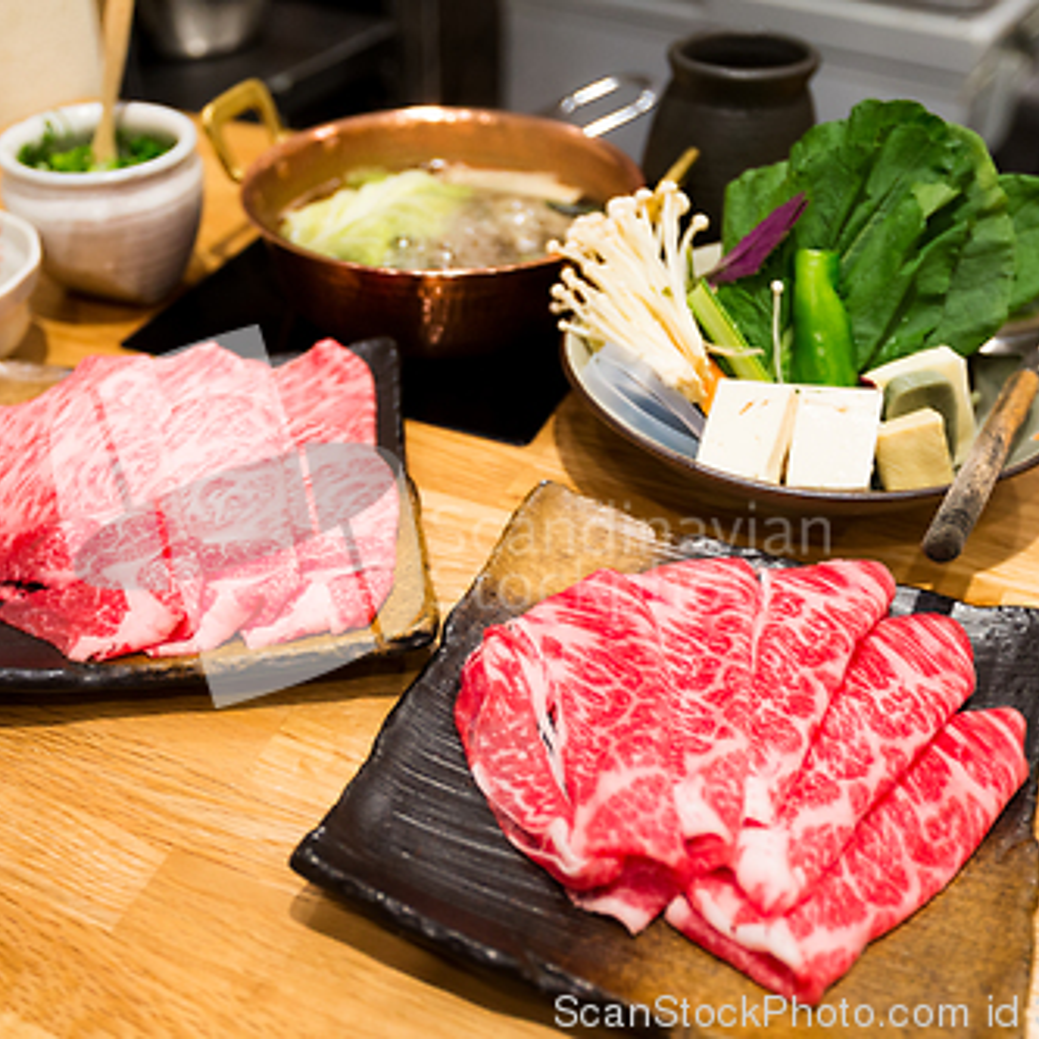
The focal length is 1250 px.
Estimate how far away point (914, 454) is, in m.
0.50
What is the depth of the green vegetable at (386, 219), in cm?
67.2
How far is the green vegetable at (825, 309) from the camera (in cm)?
56.1
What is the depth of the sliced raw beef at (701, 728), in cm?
43.3
